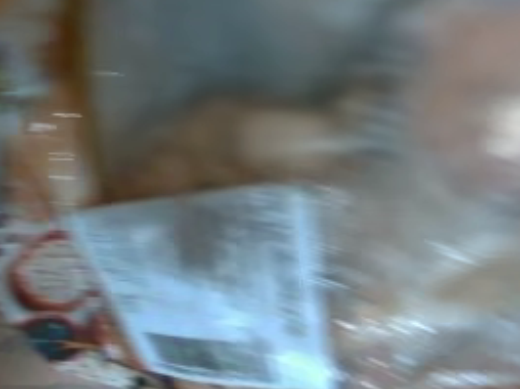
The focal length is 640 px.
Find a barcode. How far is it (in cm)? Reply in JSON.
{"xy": [194, 356], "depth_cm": 12.4}
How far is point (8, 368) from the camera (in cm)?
17.0
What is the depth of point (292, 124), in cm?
9.6
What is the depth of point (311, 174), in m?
0.099
